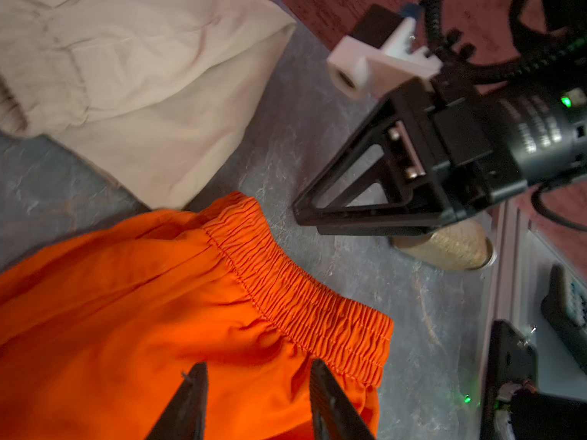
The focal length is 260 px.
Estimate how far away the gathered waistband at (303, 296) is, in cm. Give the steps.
Real span: about 15.9 cm
Edge pixels: (204, 210), (382, 366)
Span in pixels = sqrt((382 - 204)^2 + (366 - 210)^2) = 237 px
Distance = focal length * real span / span in pixels = 260 * 15.9 / 237 = 17.4 cm
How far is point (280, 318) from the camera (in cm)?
18.0
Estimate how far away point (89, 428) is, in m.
0.135
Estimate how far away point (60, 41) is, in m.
0.173
